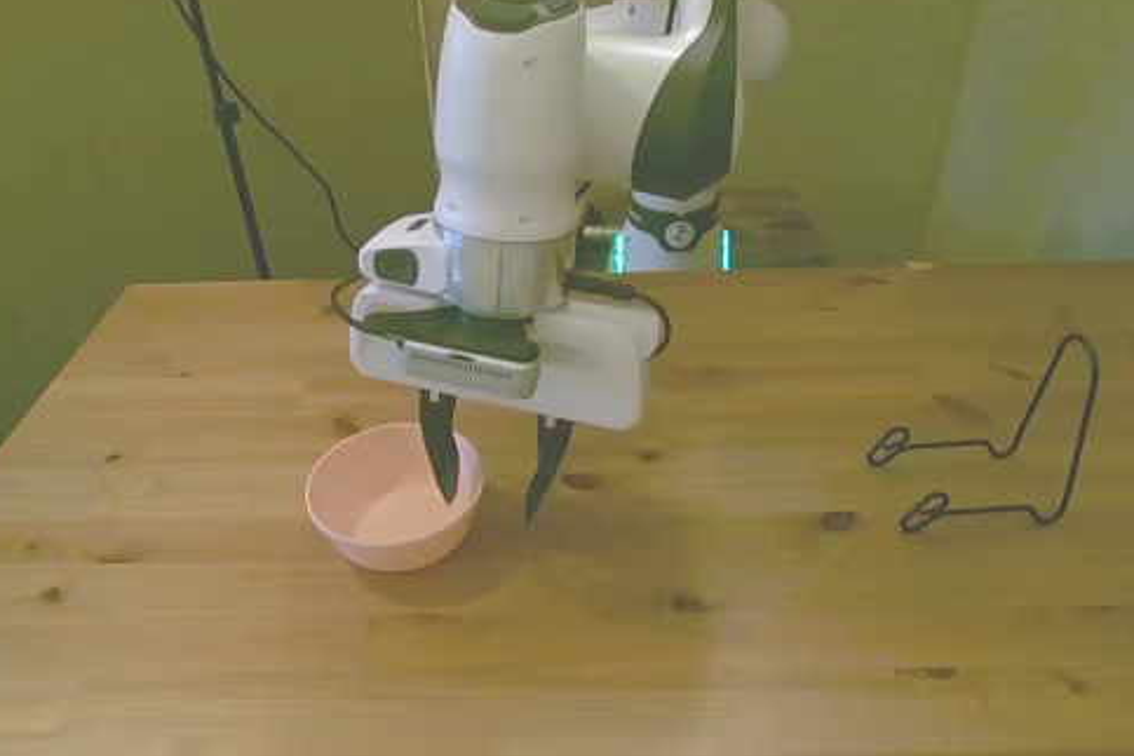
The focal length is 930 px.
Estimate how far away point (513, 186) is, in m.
0.514
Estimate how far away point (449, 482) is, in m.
0.671
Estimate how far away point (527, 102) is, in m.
0.492
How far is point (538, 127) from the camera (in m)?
0.500
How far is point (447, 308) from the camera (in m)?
0.585
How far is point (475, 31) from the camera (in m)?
0.486
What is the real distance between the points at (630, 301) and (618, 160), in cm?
8.9
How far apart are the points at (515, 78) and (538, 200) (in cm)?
7.0
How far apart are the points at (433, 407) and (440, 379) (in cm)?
3.0
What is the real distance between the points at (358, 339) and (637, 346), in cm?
18.7
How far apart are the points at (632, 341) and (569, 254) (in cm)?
6.5
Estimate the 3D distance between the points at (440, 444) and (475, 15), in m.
0.291
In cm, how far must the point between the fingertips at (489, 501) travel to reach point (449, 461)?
4.1
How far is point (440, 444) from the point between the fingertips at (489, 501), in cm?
5.9
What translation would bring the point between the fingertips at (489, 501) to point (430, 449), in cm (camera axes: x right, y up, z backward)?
-4.0, 3.9, 1.9
